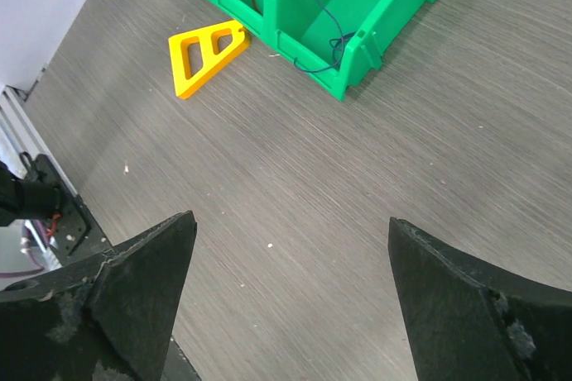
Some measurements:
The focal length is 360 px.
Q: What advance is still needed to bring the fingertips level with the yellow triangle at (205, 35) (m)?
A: To be level with the yellow triangle at (205, 35), the gripper must still advance 0.389 metres.
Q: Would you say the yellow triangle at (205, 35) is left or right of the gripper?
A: Relative to the end effector, the yellow triangle at (205, 35) falls on the left.
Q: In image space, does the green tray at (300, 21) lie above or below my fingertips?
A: In the photo, the green tray at (300, 21) is above the fingertips.
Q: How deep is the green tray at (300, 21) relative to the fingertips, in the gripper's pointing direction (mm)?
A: Along the tool axis, the green tray at (300, 21) sits beyond the tool tip by 337 millimetres.
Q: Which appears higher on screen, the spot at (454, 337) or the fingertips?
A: In the photo, the fingertips appear higher than the spot at (454, 337).
